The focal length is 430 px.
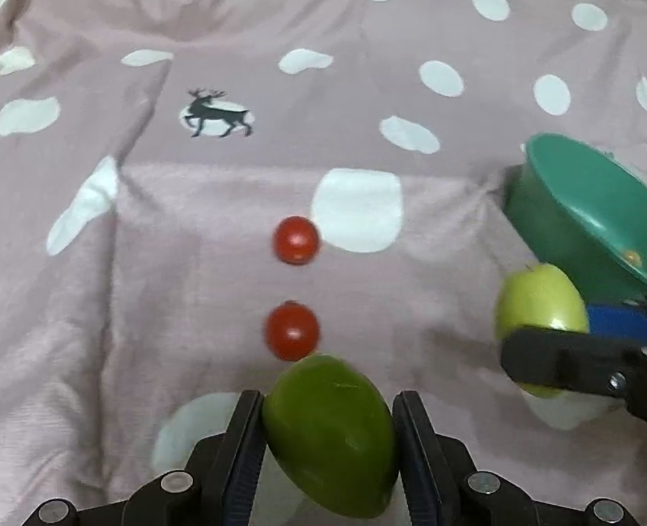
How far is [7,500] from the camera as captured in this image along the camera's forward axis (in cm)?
10.3

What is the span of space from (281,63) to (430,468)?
52.1 cm

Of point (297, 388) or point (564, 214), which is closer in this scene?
point (297, 388)

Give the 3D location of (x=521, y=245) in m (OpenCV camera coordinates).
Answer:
(0.141, -0.014, 0.281)

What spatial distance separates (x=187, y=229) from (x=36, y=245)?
0.10 m

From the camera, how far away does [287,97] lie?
1.401 feet

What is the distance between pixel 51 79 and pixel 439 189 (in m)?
0.41

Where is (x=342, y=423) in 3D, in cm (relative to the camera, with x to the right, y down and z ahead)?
(0.4, 3.7, 9.4)

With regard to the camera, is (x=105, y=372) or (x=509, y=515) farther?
(x=105, y=372)

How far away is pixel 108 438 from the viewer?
148 mm

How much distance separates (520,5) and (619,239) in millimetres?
459

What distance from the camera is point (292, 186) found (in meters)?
0.28

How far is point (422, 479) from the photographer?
7.9 cm

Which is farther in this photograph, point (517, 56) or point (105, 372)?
point (517, 56)

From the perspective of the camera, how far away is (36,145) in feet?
0.93

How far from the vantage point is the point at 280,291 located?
0.798ft

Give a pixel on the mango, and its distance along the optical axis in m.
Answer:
(331, 434), 0.093 m

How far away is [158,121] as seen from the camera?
33.9 cm
